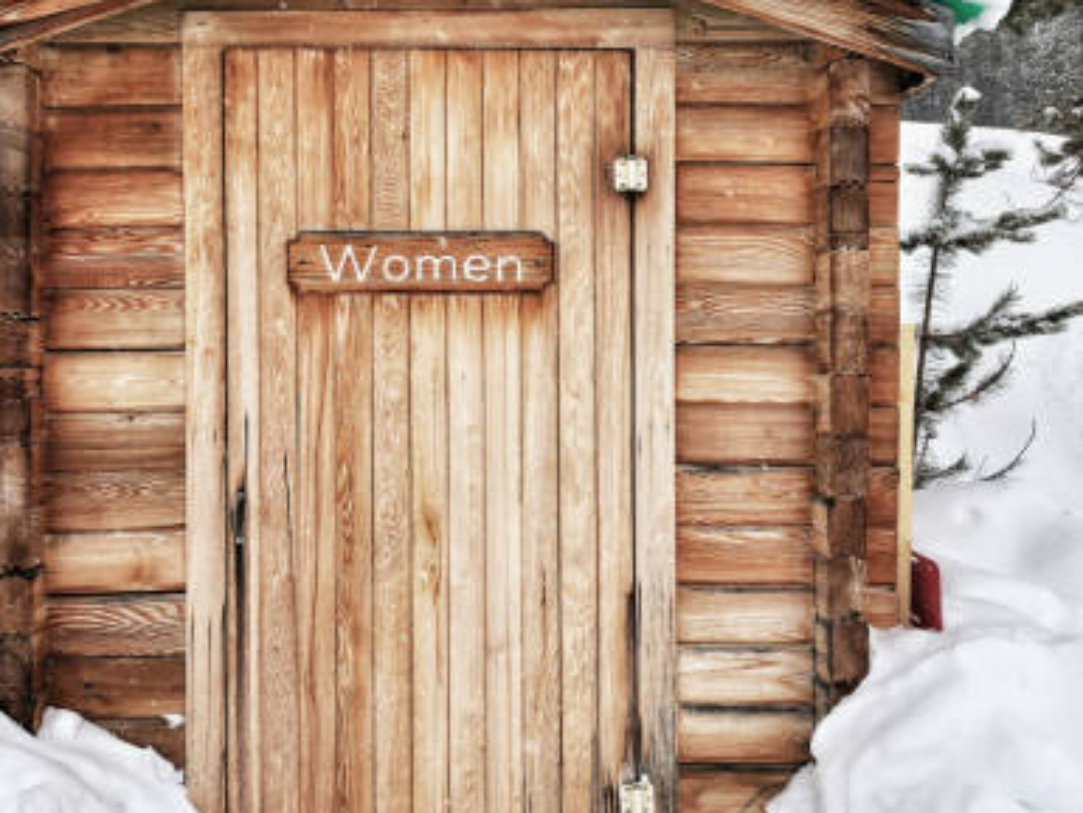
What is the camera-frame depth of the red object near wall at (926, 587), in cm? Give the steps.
Edges: (925, 555), (927, 631)
Physical span across the line of sight ~ 24.8 cm
Span in the image = sqrt((927 - 925)**2 + (631 - 555)**2) = 76 px
Focal length ~ 1030 px
Distance = focal length * physical span / span in the image = 1030 * 24.8 / 76 = 336.1 cm
